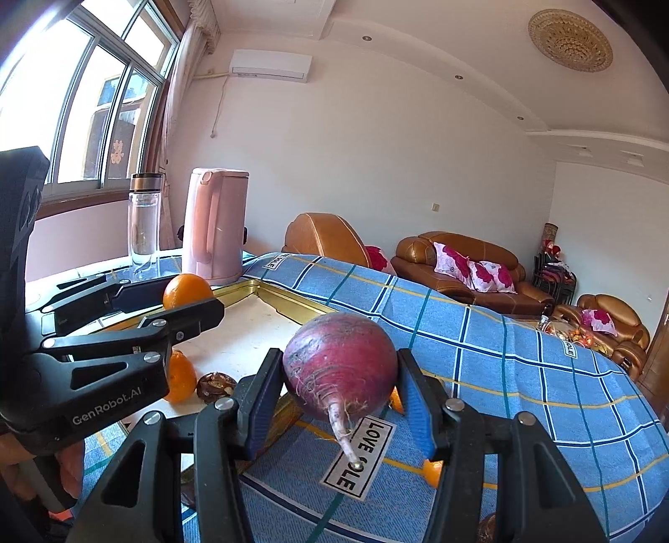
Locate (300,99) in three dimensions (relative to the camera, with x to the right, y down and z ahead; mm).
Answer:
(-367, -1858, 2020)

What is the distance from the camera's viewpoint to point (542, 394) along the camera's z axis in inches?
10.33

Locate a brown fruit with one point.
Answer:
[487,529]

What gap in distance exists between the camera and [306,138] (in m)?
2.20

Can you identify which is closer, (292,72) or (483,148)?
(292,72)

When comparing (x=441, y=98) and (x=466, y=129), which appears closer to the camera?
(x=441, y=98)

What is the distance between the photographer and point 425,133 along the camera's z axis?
239.4 centimetres

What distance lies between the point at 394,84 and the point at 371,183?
1240 millimetres

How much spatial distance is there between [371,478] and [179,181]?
9.081ft

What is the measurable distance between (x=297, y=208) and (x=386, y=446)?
2.48 m

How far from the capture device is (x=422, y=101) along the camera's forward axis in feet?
7.34

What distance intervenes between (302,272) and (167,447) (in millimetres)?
449

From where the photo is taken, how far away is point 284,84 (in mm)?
1917

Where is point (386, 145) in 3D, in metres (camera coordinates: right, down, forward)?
(0.521, -1.497, 2.385)

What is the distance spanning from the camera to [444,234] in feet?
8.85

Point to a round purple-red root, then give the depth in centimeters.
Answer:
(340, 372), 9.2 centimeters

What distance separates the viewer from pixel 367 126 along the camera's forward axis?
2265 mm

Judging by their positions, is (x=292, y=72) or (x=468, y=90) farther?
(x=468, y=90)

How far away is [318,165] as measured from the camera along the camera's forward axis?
2.33 metres
